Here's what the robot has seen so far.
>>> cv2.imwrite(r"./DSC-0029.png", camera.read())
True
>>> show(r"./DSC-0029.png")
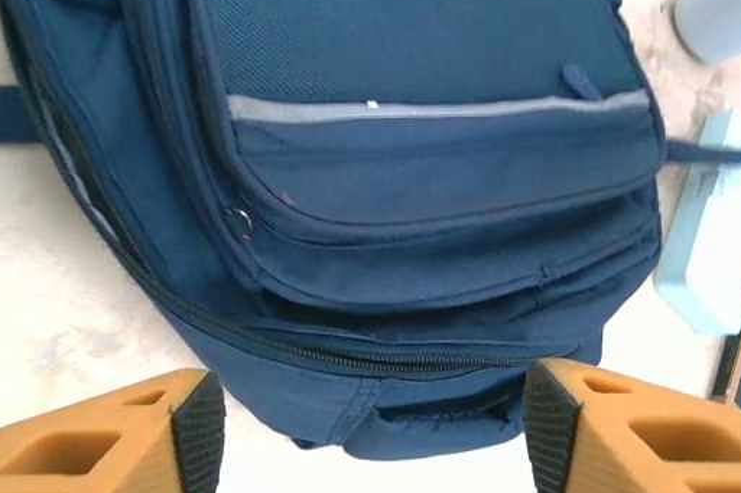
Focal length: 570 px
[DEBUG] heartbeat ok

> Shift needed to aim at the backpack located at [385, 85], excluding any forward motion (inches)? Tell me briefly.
Move 0.1 inches right and 0.3 inches up.
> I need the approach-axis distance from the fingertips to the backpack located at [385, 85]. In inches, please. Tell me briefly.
Roughly 5.9 inches ahead of the tips.
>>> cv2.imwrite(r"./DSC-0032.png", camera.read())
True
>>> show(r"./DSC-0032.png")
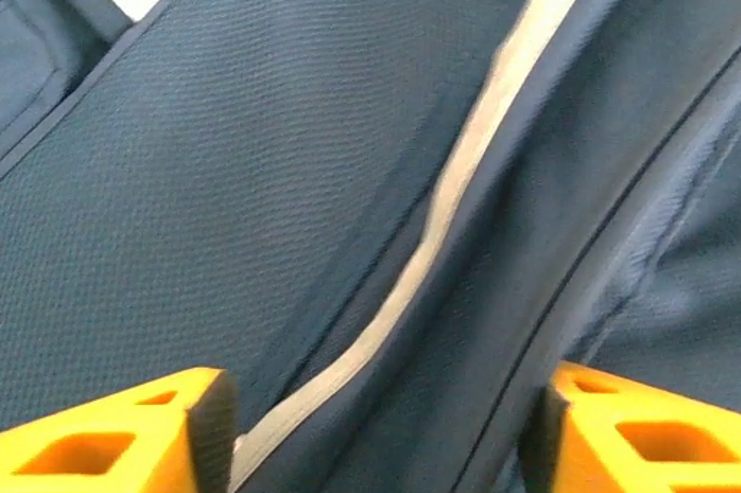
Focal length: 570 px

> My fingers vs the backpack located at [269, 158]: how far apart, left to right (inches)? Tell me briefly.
1.1 inches left, roughly.
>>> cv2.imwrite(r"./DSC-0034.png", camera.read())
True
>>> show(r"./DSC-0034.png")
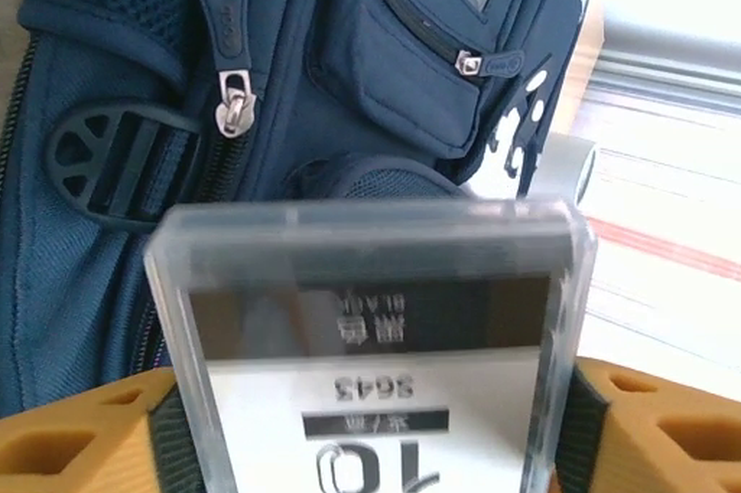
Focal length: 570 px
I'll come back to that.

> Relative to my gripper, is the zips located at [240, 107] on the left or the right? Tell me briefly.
The answer is left.
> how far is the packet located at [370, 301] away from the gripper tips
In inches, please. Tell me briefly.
Roughly 1.1 inches.
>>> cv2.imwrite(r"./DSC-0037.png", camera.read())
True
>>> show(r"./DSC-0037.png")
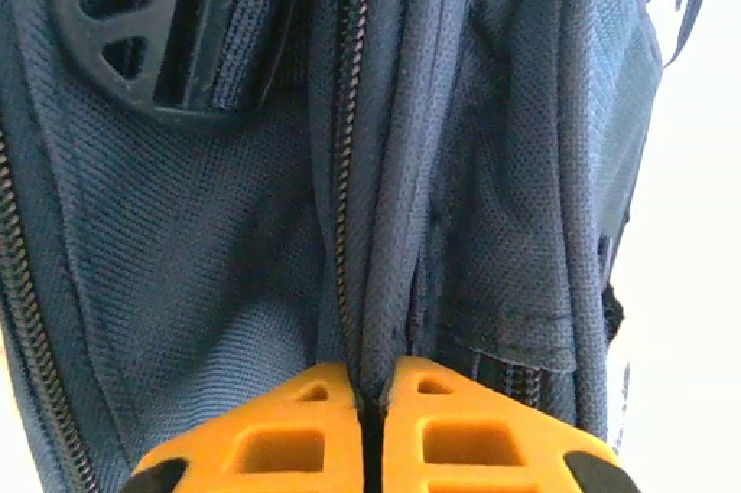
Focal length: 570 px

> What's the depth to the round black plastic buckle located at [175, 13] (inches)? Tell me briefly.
Around 3.2 inches.
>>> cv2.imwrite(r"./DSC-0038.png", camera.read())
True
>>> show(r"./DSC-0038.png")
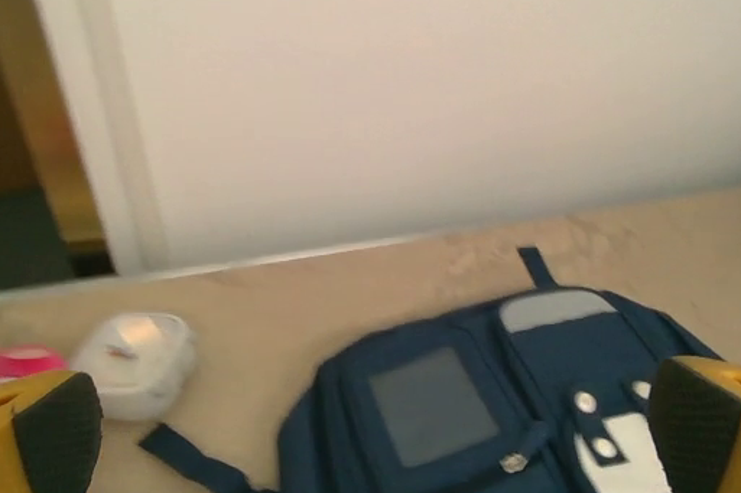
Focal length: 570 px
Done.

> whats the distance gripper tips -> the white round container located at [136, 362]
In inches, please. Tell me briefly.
That's about 17.2 inches.
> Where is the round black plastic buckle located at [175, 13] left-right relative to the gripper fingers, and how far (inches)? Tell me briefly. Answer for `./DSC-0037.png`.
Looks like 1.1 inches left.
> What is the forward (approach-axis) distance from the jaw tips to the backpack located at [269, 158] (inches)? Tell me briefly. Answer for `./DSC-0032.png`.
2.7 inches ahead.
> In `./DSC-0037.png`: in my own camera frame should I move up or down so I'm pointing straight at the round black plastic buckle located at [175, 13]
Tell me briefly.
Direction: up.
